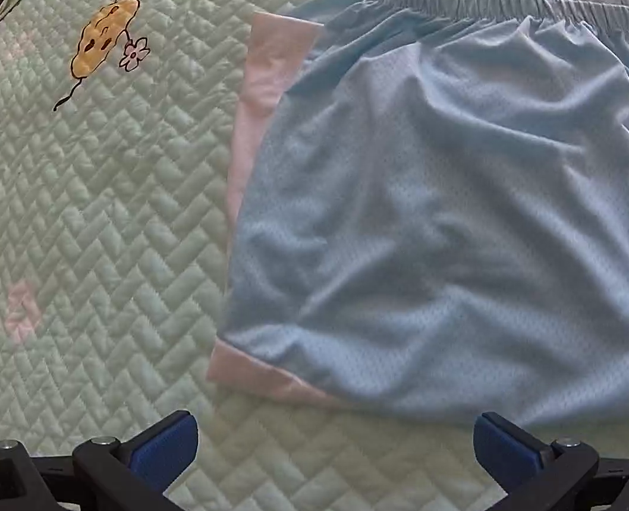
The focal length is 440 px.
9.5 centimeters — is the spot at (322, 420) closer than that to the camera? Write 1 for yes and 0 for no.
0
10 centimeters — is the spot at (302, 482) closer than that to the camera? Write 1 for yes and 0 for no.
0
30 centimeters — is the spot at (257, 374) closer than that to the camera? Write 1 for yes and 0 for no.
1
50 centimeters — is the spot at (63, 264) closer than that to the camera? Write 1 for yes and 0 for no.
1
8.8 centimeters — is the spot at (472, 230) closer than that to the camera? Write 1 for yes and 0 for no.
0
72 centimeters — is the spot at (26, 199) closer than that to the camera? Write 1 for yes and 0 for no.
1
